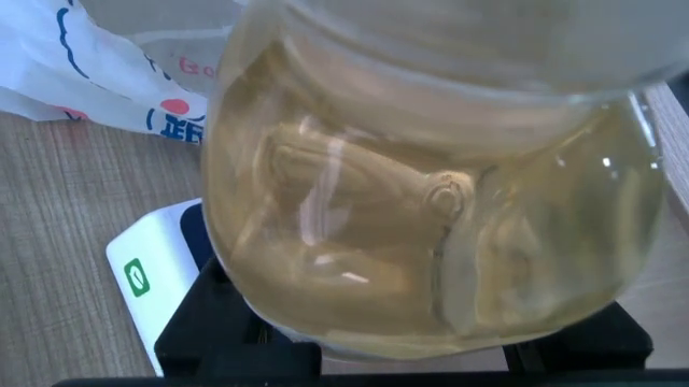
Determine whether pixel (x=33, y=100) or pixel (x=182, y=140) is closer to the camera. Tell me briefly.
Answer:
Pixel (x=33, y=100) sits closer.
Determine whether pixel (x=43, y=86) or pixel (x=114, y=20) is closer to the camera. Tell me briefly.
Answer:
Pixel (x=43, y=86) sits closer.
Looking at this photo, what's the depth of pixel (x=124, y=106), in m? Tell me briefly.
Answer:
It's roughly 0.20m from the lens.
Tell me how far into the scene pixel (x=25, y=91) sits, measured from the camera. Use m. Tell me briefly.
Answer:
0.18m or so.
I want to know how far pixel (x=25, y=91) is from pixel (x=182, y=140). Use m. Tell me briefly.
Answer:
Estimated: 0.08m.
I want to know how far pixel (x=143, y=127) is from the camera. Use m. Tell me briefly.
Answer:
It's roughly 0.21m from the lens.
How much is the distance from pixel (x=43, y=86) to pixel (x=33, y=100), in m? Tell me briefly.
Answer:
I'd say 0.01m.
